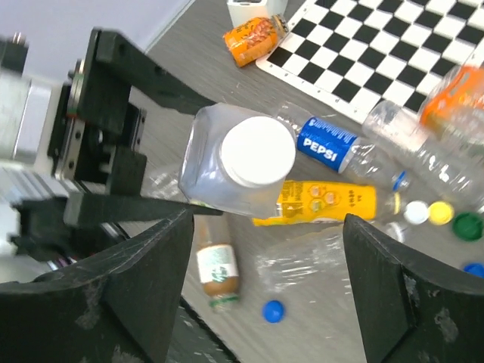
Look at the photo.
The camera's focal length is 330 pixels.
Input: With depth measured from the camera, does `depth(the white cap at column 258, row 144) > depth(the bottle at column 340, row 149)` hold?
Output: no
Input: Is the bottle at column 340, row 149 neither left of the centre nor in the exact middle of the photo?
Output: yes
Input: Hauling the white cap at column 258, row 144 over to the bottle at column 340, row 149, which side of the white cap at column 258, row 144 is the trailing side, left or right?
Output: left
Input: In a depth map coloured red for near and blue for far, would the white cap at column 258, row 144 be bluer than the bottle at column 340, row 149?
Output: no
